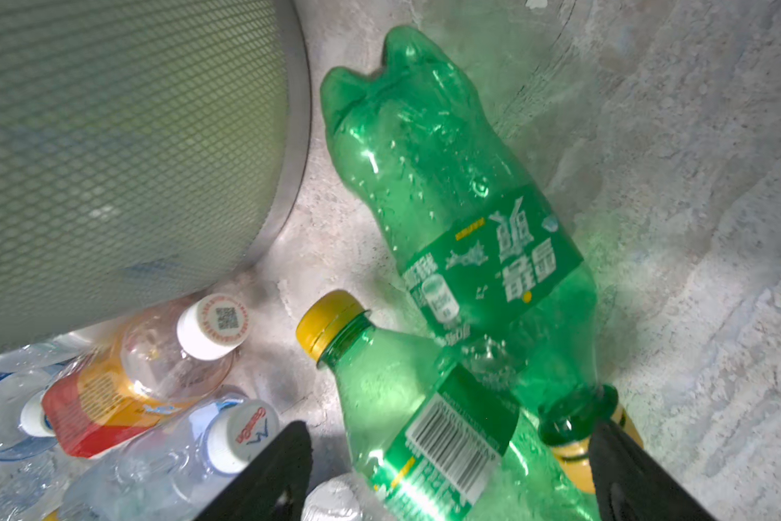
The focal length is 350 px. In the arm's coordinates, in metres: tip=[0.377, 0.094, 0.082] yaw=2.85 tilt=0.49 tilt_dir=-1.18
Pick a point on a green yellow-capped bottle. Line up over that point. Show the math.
Green yellow-capped bottle: pixel (422, 420)
Going straight down, the gripper lands at: (475, 381)
Gap right in the image ~ -0.016 m
Gap up in the image ~ -0.011 m
Image right, in the arm's axes = (cos(yaw), sin(yaw)) = (cos(2.85), sin(2.85)) = (-0.958, 0.287)
Image up, in the arm's axes = (-sin(yaw), cos(yaw)) = (-0.287, -0.958)
Move = gap right * image right + gap up * image up = -0.016 * (-0.958, 0.287) + (-0.011) * (-0.287, -0.958) = (0.018, 0.006) m
Target = tip + move = (0.377, 0.094) + (0.018, 0.006) = (0.395, 0.100) m
Distance to move = sqrt(0.018**2 + 0.006**2) = 0.019 m
Lined up to begin with (within 0.02 m)? 0.019 < 0.02, so yes
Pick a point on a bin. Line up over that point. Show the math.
Bin: pixel (97, 95)
Going straight down, the gripper lands at: (475, 381)
Gap right in the image ~ -0.097 m
Gap up in the image ~ 0.088 m
Image right, in the arm's axes = (cos(yaw), sin(yaw)) = (cos(2.85), sin(2.85)) = (-0.958, 0.287)
Image up, in the arm's axes = (-sin(yaw), cos(yaw)) = (-0.287, -0.958)
Move = gap right * image right + gap up * image up = -0.097 * (-0.958, 0.287) + 0.088 * (-0.287, -0.958) = (0.068, -0.112) m
Target = tip + move = (0.377, 0.094) + (0.068, -0.112) = (0.445, -0.018) m
Distance to move = sqrt(0.068**2 + (-0.112)**2) = 0.131 m
Lined up to begin with (within 0.02 m)? 0.131 >= 0.02, so no
